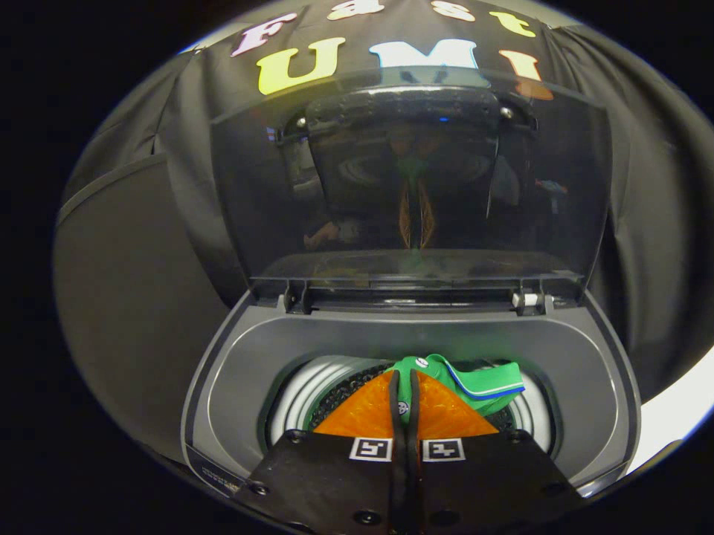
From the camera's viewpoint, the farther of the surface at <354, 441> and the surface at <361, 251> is the surface at <361, 251>.
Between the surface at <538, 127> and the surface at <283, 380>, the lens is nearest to the surface at <538, 127>.
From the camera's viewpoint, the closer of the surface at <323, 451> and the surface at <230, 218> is the surface at <323, 451>.
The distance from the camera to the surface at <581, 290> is 18 cm.
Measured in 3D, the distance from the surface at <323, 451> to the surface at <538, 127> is 25 cm.
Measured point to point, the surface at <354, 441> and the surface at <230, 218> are 25 cm apart.
